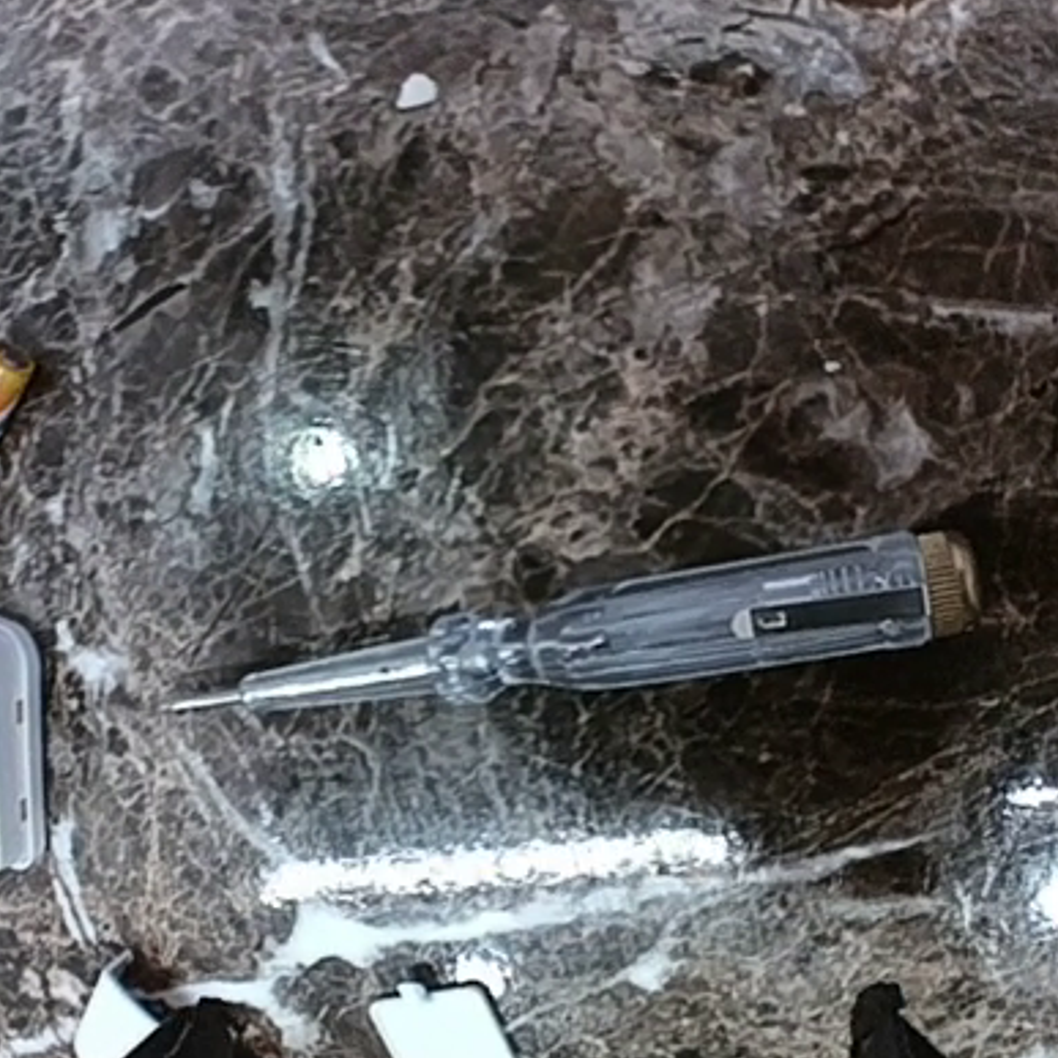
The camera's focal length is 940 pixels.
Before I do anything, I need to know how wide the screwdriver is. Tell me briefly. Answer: It's about 0.5 inches across.
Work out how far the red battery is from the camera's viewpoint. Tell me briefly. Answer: I'd estimate 5.9 inches.
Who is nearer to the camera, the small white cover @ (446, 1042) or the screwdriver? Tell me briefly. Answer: Closer: the screwdriver
